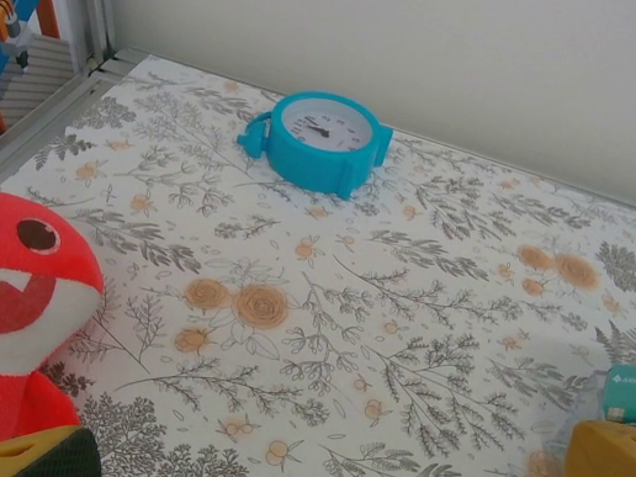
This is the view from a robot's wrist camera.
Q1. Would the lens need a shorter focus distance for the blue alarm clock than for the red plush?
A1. no

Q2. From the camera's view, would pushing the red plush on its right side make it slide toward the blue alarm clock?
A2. no

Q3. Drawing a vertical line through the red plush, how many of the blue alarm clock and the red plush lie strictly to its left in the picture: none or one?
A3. none

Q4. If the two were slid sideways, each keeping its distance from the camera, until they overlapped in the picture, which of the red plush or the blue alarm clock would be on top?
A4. the red plush

